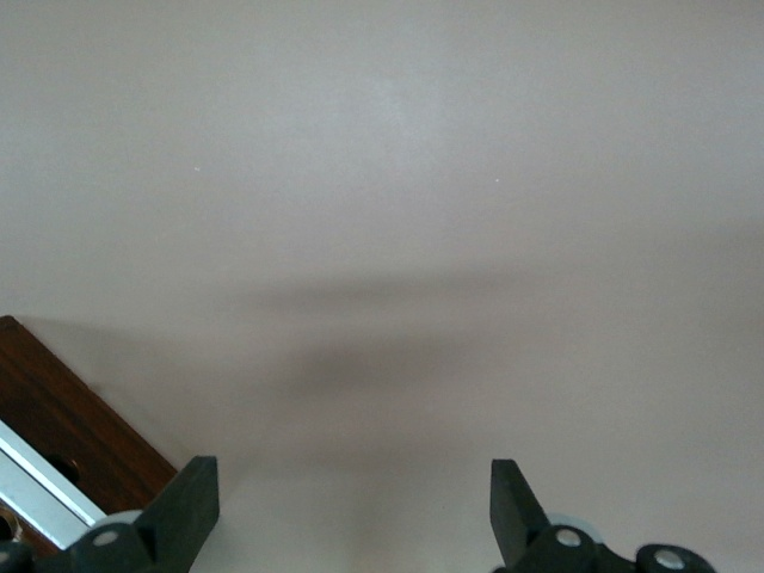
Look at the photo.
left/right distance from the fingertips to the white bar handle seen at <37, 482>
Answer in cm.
Left: 30.1cm.
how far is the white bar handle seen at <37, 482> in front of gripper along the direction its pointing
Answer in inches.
About 9.1in.
